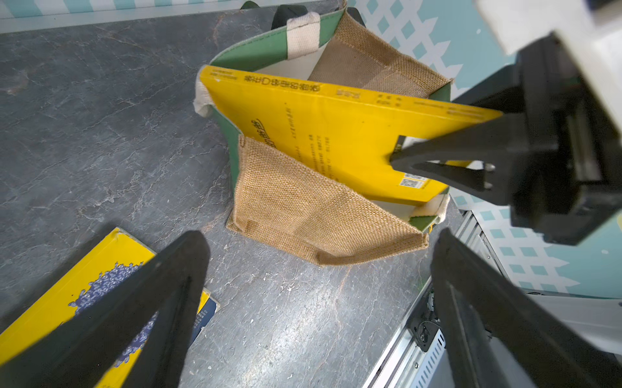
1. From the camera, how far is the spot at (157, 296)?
6.6cm
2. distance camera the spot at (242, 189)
21.8cm
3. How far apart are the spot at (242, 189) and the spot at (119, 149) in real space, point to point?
24.1cm
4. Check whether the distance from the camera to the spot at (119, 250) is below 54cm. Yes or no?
yes
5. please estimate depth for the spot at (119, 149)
31.8cm
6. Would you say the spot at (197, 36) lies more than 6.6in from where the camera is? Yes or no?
yes
